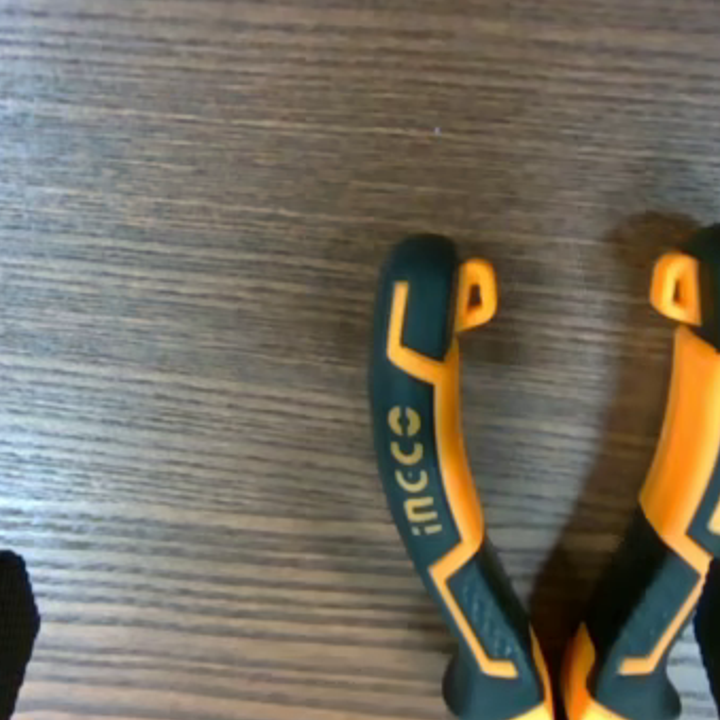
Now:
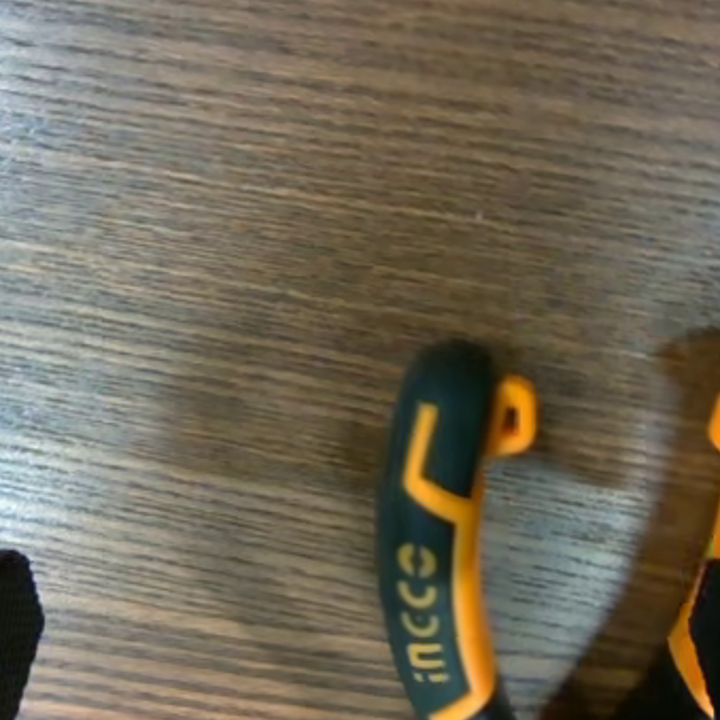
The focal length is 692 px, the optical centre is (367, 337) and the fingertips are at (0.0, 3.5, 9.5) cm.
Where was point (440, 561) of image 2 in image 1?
[424, 419]
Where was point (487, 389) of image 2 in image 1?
[452, 268]
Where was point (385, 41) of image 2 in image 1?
out of view
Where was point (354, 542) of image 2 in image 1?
[354, 434]
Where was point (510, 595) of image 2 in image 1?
[496, 472]
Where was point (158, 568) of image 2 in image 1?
[185, 471]
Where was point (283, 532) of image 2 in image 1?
[293, 429]
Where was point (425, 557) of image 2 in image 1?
[411, 417]
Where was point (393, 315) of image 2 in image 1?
[371, 224]
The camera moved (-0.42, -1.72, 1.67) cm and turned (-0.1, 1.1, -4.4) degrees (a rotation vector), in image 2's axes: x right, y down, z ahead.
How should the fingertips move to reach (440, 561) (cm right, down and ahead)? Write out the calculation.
In image 1: (424, 419)
Lens distortion: small
Corrected for the turn = (424, 419) rotated by (0.1, -1.1, 4.4) degrees = (404, 421)
Disparity in y = 421 - 561 = -140 px
Pixels from centre = 421 - 337 = 84 px
Depth = (focal length * move down - pixels from centre * move ahead) / disparity = (692 * (-1.72) - 84 * 1.67) / (-140) = (-1190.24 - 140.28) / (-140) = -1330.52 / (-140) = 9.5 cm
Right of the camera = (x - centre x) * depth / focal length = (440 - 367) * 9.5 / 692 = 1.0 cm
Down from the camera = (y - centre y) * depth / focal length = (561 - 337) * 9.5 / 692 = 3.1 cm
Offset = (right, down, depth) - fingertips = (1.0, 3.1, 9.5) - (0.0, 3.5, 9.5) = (1.0, -0.4, 0.0) cm
Is that point where the fingertips would close? yes
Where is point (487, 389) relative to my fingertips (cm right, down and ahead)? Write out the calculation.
In image 1: (452, 268)
Lens distortion: small
Corrected for the turn = (452, 268) rotated by (0.1, -1.1, 4.4) degrees = (444, 273)
Disparity in y = 273 - 389 = -116 px
Pixels from centre = 273 - 337 = -64 px
Depth = (focal length * move down - pixels from centre * move ahead) / disparity = (692 * (-1.72) - (-64) * 1.67) / (-116) = (-1190.24 - (-106.88)) / (-116) = -1083.36 / (-116) = 9.3 cm
Right of the camera = (x - centre x) * depth / focal length = (487 - 367) * 9.3 / 692 = 1.6 cm
Down from the camera = (y - centre y) * depth / focal length = (389 - 337) * 9.3 / 692 = 0.7 cm
Offset = (right, down, depth) - fingertips = (1.6, 0.7, 9.3) - (0.0, 3.5, 9.5) = (1.6, -2.8, -0.2) cm
Is that point where the fingertips would close? no
